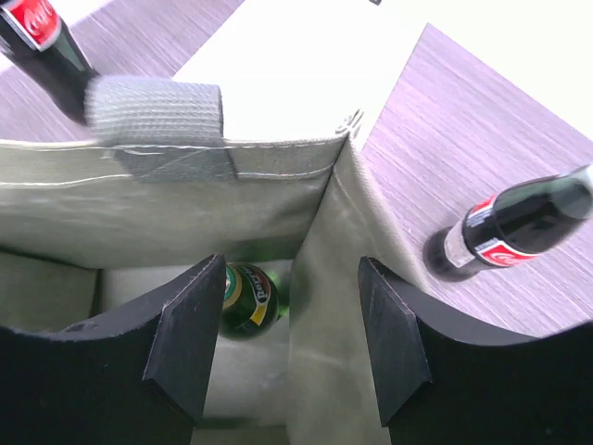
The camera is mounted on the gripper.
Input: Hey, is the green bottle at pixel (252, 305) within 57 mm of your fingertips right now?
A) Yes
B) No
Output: B
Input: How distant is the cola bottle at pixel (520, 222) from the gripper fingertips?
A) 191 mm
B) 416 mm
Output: A
